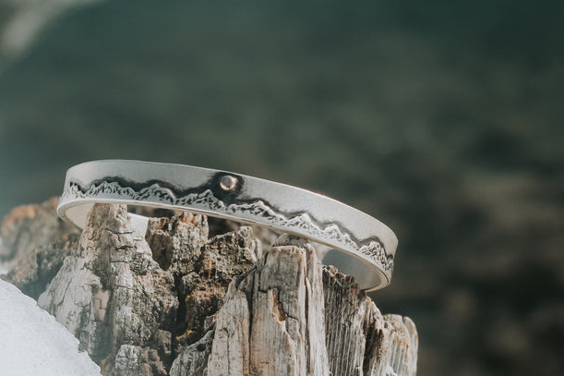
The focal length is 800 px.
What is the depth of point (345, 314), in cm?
12.6
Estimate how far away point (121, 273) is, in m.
0.132
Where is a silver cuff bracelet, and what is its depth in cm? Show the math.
Pixel: (239, 205)
Edges: (70, 169), (396, 245)
Apparent size = √((396 - 70)² + (245 - 169)²) = 335 px
Real size ≈ 6.0 cm
Depth = focal length × real size / apparent size = 800 × 6.0 / 335 = 14.3 cm
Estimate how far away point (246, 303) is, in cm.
11.3
